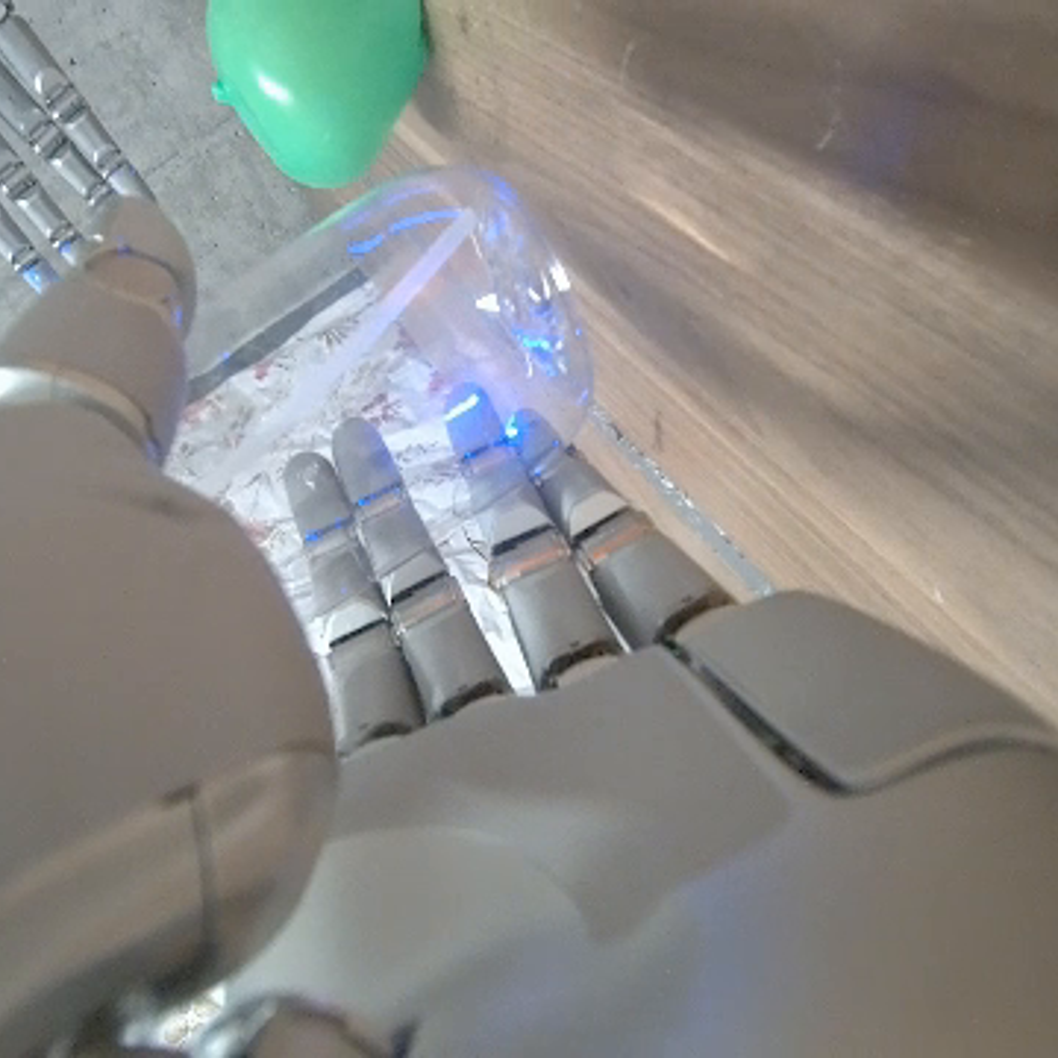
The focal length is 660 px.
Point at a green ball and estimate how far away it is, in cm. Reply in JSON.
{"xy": [318, 72], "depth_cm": 22.2}
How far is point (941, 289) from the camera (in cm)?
11.4
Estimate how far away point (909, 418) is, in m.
0.138
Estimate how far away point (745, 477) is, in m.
0.215
